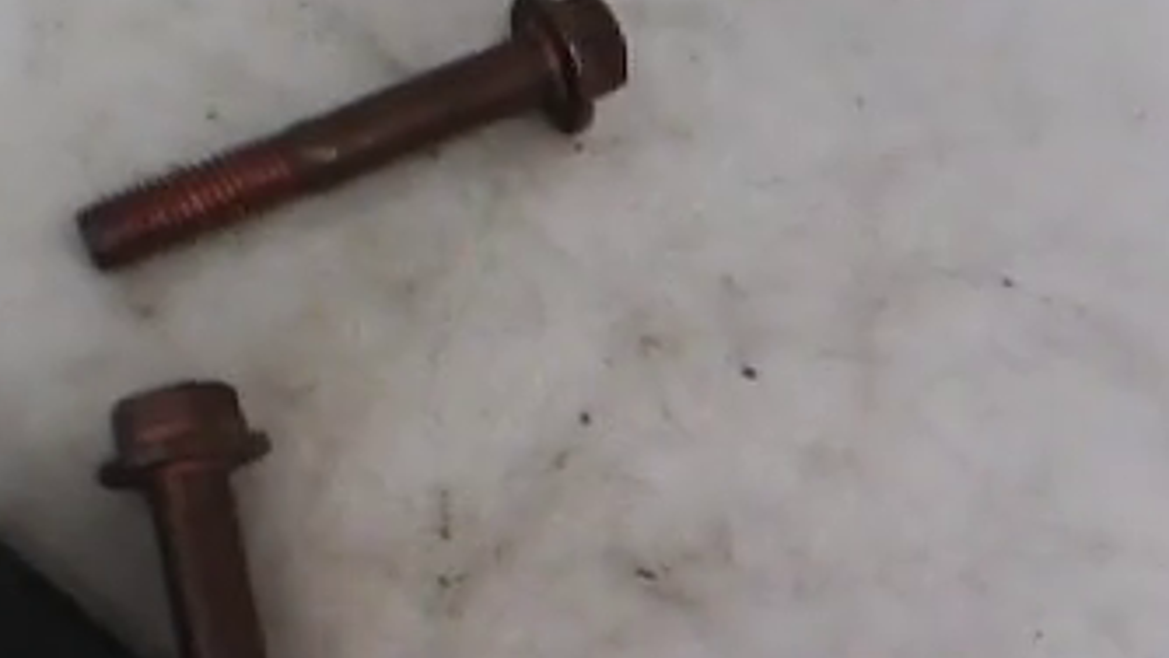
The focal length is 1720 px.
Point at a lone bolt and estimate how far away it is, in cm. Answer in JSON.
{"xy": [351, 141], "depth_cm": 22.0}
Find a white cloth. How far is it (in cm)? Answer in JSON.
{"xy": [985, 313], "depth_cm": 23.8}
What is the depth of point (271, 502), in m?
0.213
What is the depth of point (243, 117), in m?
0.229
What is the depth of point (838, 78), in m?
0.246
